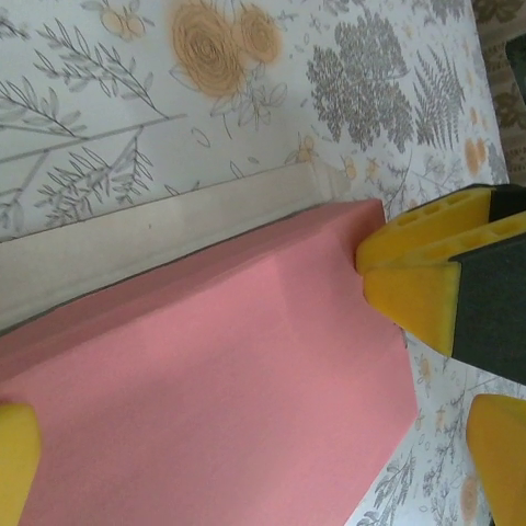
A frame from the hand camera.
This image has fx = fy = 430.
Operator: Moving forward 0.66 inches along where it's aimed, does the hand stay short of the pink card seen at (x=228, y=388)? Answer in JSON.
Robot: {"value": true}
